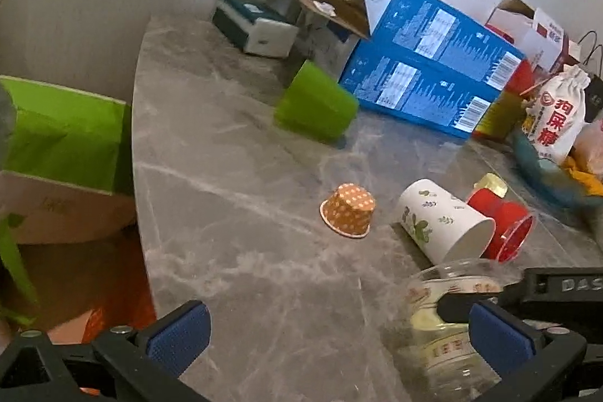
- If someone pokes the left side of the white paper cup near (448, 231) from the camera's perspective, does it slide farther or closer with respect to the orange dotted paper cup near (349, 208)?
- Farther
- Filling the blank in 'the orange dotted paper cup near (349, 208) is to the ___ of the white paper cup near (448, 231)', which word makes it false, left or right?
- Right
